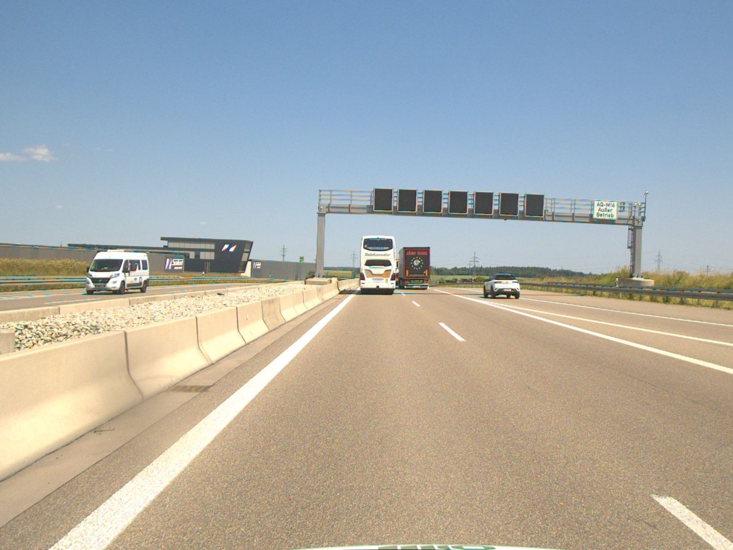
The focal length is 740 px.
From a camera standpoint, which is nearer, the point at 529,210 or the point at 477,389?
the point at 477,389

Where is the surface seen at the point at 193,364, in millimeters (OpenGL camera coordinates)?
(-2625, -1295, -11374)

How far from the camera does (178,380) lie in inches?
406

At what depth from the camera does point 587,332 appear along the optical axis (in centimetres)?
1891

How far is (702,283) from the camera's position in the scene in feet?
143

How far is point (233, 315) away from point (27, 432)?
30.5 feet

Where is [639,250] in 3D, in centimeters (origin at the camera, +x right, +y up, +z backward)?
(2022, 171, -5400)

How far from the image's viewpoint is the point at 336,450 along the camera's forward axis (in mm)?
6362

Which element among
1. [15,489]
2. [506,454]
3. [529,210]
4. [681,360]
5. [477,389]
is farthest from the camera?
[529,210]

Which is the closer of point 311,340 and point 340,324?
point 311,340

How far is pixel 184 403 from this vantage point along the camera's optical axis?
8.66m

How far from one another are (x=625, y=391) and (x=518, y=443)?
358cm

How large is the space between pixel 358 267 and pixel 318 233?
503cm

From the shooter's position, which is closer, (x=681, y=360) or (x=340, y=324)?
(x=681, y=360)

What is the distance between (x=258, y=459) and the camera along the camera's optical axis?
5.99 meters

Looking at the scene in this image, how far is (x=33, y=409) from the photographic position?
6.39 m

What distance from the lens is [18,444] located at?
589cm

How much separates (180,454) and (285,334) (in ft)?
38.7

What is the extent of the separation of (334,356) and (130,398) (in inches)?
212

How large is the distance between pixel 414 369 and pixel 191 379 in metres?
3.36

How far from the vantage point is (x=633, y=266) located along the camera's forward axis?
177 feet

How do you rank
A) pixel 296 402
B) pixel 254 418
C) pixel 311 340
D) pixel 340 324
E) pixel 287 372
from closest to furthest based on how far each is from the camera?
pixel 254 418
pixel 296 402
pixel 287 372
pixel 311 340
pixel 340 324

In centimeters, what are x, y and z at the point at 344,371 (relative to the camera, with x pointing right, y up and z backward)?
(-34, -142, -1140)
